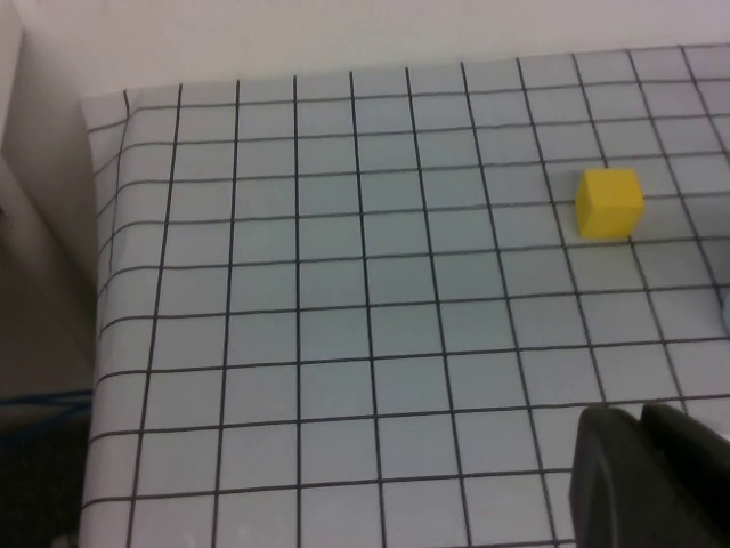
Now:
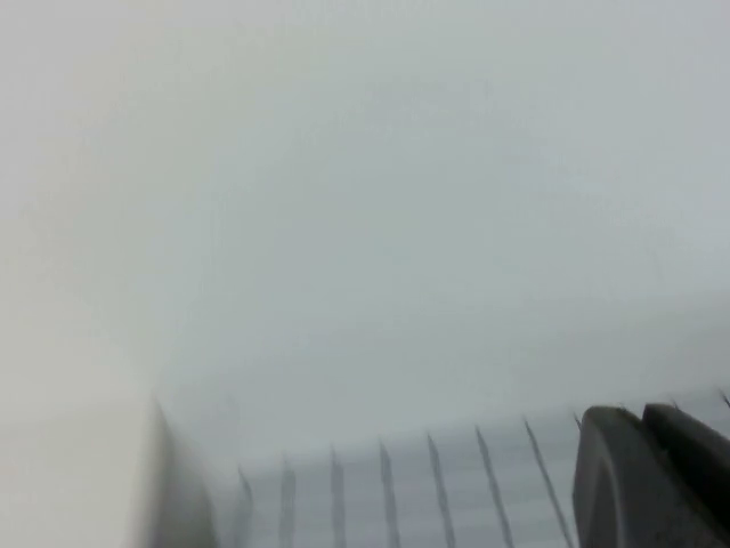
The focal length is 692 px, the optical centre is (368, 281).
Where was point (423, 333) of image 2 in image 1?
out of view
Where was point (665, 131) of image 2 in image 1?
out of view
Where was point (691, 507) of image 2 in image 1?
on the gripper
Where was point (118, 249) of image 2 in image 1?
out of view
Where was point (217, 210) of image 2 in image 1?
out of view
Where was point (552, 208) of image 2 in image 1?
out of view
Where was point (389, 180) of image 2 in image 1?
out of view
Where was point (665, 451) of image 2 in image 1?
on the gripper
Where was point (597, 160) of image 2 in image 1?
out of view
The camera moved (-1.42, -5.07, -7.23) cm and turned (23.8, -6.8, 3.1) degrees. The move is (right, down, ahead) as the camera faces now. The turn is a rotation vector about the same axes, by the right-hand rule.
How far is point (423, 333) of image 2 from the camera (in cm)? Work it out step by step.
Match in image 1: out of view, so can't triangulate
Estimated depth ≈ 64.7 cm
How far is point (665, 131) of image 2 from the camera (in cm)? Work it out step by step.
Match in image 1: out of view, so can't triangulate
Estimated depth ≈ 56.1 cm
